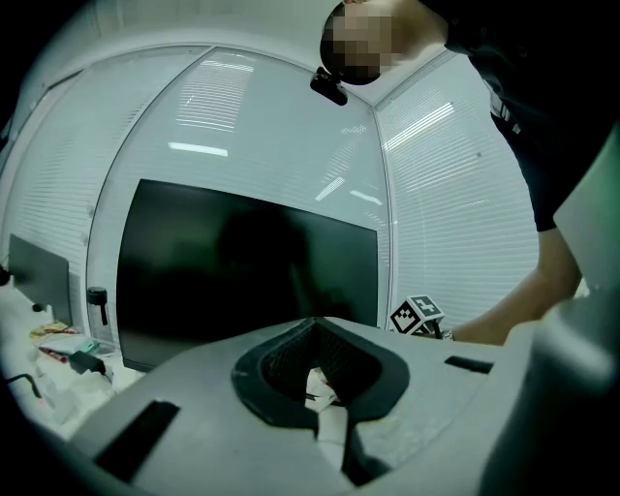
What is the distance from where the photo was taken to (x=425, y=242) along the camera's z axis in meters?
0.56

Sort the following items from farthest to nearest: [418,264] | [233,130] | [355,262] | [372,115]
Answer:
[372,115], [418,264], [233,130], [355,262]

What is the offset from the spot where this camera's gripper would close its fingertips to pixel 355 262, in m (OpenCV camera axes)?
(0.116, -0.010, 0.272)

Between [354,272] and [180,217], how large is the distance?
410 mm

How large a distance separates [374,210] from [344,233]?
43.5 cm

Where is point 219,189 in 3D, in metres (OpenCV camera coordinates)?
(-0.291, -0.184, 0.415)

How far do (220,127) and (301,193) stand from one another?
0.41 metres

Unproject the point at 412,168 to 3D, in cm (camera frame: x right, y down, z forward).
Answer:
(55.6, -42.1, 63.8)

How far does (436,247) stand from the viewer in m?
0.51

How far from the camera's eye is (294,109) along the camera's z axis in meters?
0.55

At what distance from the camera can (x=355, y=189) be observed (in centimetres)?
65.7

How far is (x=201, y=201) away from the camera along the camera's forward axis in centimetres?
23.6

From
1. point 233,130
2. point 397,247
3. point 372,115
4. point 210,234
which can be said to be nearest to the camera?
point 210,234

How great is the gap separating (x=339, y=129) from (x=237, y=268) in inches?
32.99

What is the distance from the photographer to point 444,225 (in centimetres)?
48.8

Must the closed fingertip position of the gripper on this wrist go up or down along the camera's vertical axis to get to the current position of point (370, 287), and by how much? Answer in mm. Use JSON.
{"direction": "down", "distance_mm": 68}

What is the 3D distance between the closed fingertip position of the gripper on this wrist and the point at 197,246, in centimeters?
24.5

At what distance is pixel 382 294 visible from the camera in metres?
0.68

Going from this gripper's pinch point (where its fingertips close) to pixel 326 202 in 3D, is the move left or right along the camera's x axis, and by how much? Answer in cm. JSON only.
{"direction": "right", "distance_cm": 6.5}

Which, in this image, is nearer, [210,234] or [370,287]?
[210,234]

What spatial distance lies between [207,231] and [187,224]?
0.04m

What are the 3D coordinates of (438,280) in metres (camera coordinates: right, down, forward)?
(0.542, 0.145, 0.487)

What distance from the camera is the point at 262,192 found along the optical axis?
1.555 ft

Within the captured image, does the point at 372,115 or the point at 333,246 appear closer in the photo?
the point at 333,246

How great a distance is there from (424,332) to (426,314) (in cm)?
5.7

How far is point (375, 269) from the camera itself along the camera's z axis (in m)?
0.42
